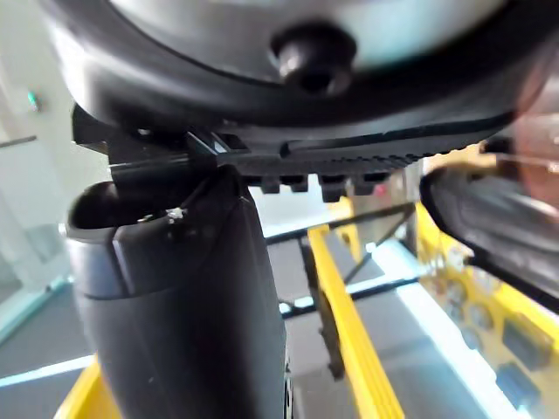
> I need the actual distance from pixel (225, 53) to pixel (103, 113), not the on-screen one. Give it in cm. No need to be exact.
Looks like 3 centimetres.
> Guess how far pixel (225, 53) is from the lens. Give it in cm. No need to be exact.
Maybe 5 centimetres.
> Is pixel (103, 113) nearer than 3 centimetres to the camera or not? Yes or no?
No
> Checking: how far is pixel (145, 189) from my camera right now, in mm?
The depth is 65 millimetres.
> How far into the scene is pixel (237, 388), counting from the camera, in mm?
Estimated at 63 millimetres.
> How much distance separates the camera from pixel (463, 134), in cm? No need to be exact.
Its depth is about 7 centimetres.
